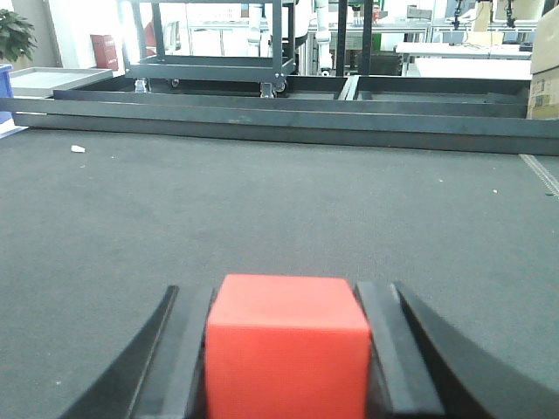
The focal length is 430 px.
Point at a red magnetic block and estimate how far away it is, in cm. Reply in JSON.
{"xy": [288, 338], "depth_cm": 8.5}
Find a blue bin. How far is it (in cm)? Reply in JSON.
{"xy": [6, 92], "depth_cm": 126.4}
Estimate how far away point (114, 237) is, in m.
0.657
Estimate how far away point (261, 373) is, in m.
0.087
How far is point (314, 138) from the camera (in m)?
1.018
